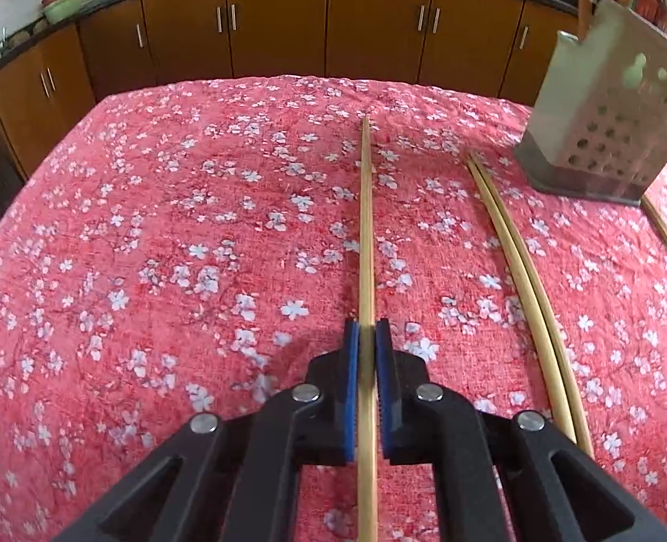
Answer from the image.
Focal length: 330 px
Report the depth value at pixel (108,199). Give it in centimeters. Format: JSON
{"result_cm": 18}

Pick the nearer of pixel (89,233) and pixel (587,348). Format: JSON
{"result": "pixel (587,348)"}

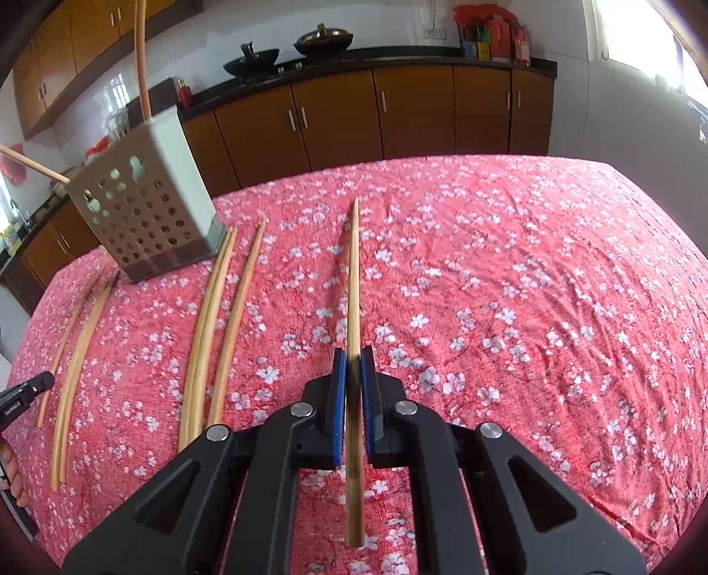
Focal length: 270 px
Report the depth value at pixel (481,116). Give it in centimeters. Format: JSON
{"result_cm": 114}

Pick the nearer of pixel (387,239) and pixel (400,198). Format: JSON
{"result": "pixel (387,239)"}

